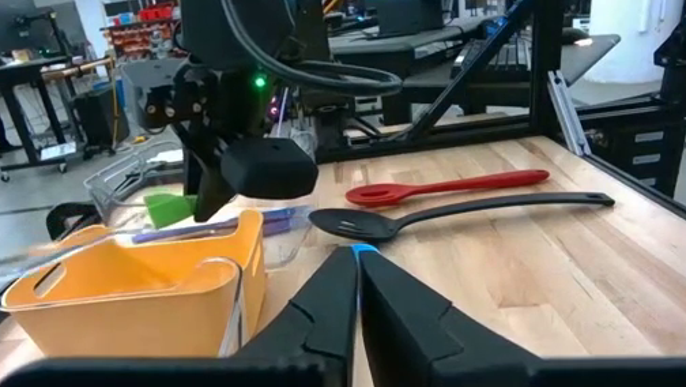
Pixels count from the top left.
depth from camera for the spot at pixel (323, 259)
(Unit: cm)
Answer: It's about 47.5 cm away.
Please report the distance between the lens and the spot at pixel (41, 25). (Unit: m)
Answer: Looks like 3.349 m.
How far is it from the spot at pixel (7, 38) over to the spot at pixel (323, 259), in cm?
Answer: Best guess: 387.8 cm.
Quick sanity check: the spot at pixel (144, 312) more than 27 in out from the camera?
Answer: Nope
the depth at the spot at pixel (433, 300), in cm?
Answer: The depth is 7.8 cm.
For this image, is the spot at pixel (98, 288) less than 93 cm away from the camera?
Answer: Yep
